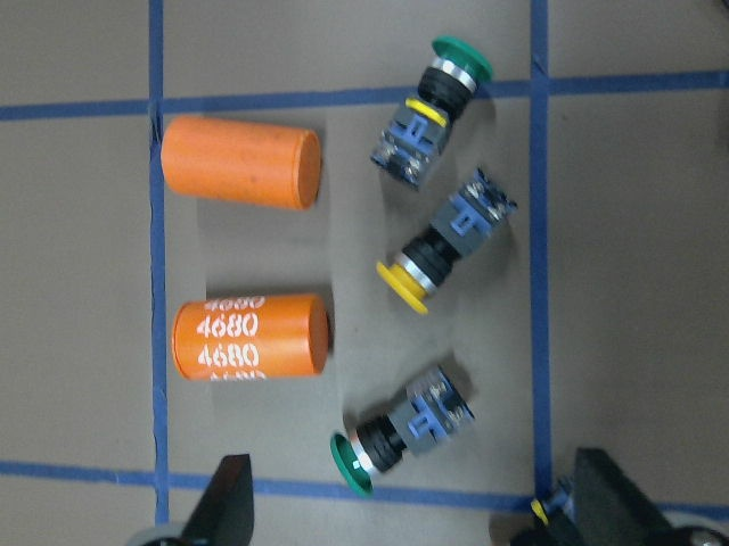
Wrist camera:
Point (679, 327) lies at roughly 299 mm from the camera.
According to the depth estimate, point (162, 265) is 344 mm from the camera.
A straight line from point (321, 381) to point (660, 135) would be 245 mm long.
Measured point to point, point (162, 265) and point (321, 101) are 147 mm apart.
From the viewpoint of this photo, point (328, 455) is 331 mm away.
